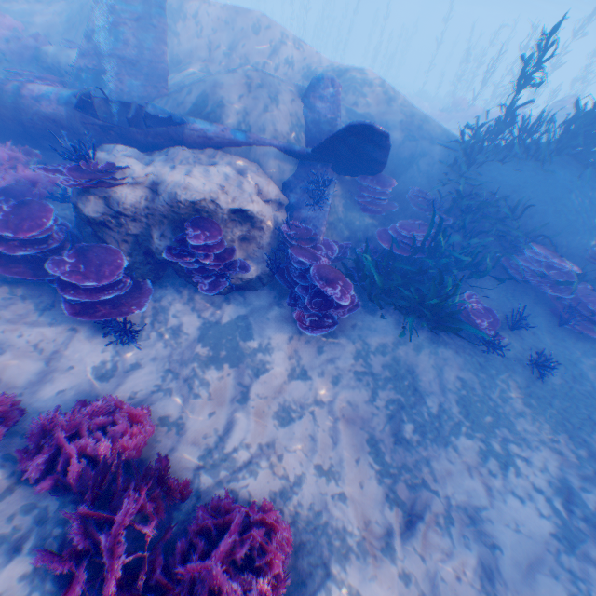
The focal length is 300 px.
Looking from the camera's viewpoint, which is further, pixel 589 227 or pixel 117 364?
pixel 589 227

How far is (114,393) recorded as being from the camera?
4.83m

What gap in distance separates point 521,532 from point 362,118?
10668mm

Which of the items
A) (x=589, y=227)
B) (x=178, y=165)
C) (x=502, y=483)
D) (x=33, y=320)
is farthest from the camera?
(x=589, y=227)

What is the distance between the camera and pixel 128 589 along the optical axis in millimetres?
2938

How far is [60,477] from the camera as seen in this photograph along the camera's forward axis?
3.52 meters

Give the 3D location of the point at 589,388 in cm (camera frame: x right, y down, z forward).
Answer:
(566, 176, 578)

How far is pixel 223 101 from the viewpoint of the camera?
750 centimetres

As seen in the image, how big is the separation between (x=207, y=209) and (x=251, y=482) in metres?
4.75

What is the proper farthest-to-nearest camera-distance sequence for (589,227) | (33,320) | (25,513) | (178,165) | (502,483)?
(589,227) → (178,165) → (33,320) → (502,483) → (25,513)

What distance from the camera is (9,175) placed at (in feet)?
21.4

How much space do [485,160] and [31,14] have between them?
732 inches

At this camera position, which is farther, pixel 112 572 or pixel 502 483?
pixel 502 483

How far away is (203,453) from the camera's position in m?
4.39

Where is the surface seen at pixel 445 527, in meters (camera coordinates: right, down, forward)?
(2.15, 3.35, 4.34)

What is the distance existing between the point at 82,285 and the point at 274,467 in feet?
14.5

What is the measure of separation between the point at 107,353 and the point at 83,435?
6.00ft

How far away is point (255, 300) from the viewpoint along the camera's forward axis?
22.0ft

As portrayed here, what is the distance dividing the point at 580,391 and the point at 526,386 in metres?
1.00

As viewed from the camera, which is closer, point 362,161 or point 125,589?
point 125,589

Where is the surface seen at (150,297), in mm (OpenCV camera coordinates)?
(-2927, -9, 5910)

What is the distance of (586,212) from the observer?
300 inches

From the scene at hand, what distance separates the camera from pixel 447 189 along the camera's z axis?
28.8ft
